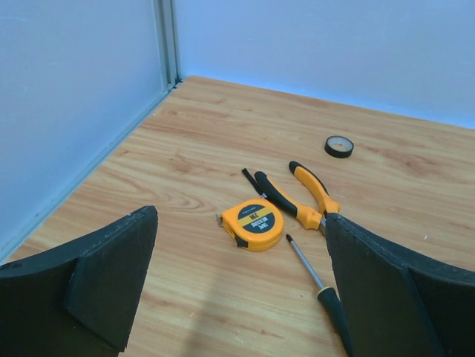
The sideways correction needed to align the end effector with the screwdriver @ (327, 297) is 78 millimeters right.
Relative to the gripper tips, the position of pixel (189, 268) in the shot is lower.
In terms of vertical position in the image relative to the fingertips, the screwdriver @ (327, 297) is further down.
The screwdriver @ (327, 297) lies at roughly 262 millimeters from the camera.
